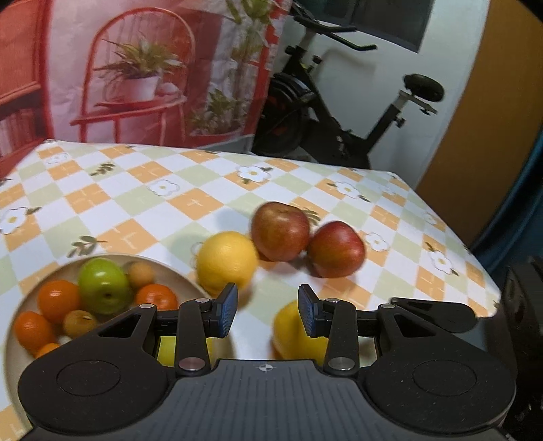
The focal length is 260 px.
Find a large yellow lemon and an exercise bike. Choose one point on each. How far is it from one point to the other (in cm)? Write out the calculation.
Large yellow lemon: pixel (227, 257), depth ≈ 20.8 cm
Exercise bike: pixel (287, 127), depth ≈ 132.1 cm
Offset across the image ≈ 60.2 cm
Depth offset = 132.1 − 20.8 = 111.3 cm
Distance = √(offset across the image² + depth offset²) = √(60.2² + 111.3²) = 126.5 cm
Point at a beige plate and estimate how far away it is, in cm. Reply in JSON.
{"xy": [166, 277], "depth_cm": 20.6}
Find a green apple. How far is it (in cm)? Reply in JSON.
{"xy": [104, 287], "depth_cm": 16.2}
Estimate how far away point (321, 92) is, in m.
1.378
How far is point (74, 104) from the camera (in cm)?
51.1
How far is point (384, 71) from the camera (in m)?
1.101
